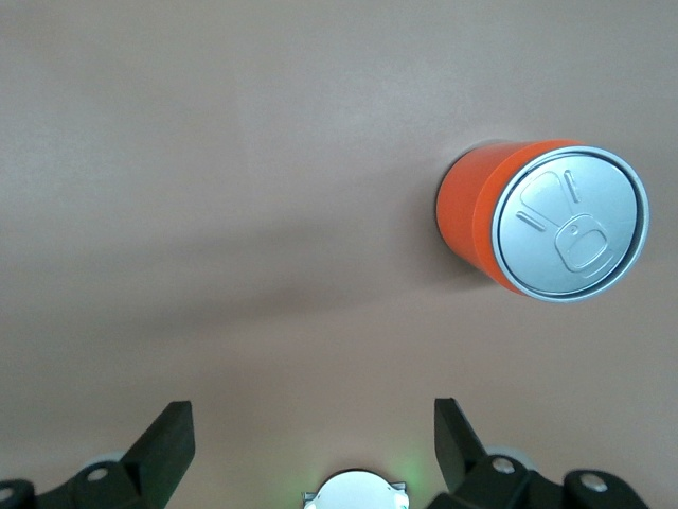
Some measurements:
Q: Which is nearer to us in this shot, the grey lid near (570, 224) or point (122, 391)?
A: grey lid near (570, 224)
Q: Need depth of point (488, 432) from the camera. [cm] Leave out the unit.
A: 70.7
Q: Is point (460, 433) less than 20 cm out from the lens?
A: Yes
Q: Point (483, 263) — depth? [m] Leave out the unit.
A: 0.468
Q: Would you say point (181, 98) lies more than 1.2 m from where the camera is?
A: No
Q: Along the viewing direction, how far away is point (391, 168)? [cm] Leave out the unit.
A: 60.0
